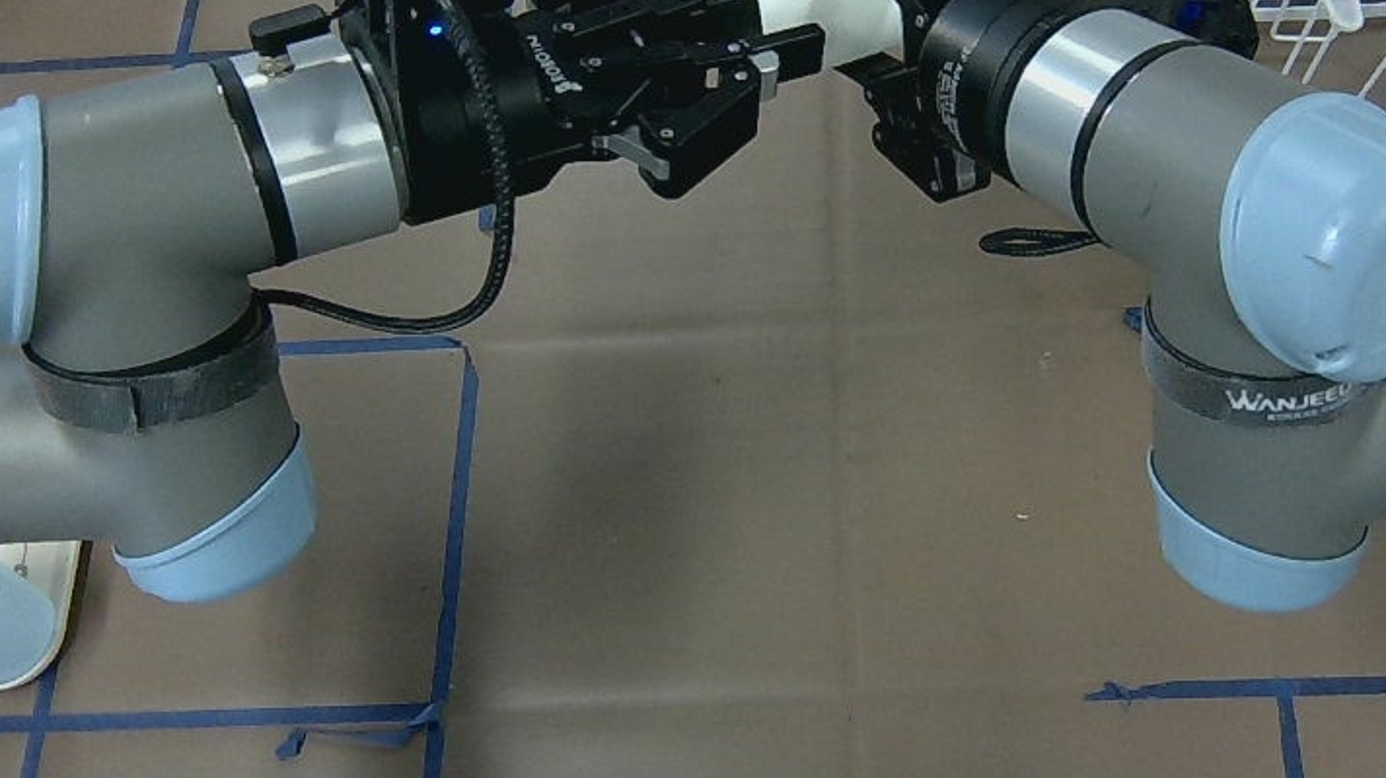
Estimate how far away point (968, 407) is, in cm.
86.0
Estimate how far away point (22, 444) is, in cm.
48.9
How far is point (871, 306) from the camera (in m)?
0.891
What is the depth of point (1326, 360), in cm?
39.6
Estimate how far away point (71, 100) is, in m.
0.448
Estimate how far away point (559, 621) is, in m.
0.813
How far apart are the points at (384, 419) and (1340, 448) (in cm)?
62.0
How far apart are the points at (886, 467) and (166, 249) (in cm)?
47.8
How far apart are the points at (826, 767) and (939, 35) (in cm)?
44.1
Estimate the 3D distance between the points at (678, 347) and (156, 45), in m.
0.475
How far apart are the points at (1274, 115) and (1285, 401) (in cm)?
9.3
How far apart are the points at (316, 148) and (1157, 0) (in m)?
0.303
